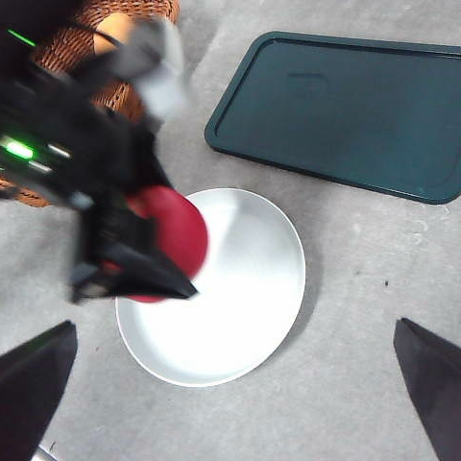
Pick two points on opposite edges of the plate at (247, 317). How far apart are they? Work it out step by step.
True size ≈ 18.4 cm
Edges: (160, 378), (277, 206)
Size in the image = √((277 - 160)² + (378 - 206)²) = 208 px
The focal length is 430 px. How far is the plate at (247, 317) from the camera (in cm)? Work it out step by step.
Depth = focal length · true size / size in the image = 430 · 18.4 / 208 = 38.0 cm
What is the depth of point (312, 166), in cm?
41.8
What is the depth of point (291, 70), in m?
0.486
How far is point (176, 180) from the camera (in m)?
0.482
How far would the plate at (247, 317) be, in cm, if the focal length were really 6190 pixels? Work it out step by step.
Depth = focal length · true size / size in the image = 6190 · 18.4 / 208 = 547.6 cm
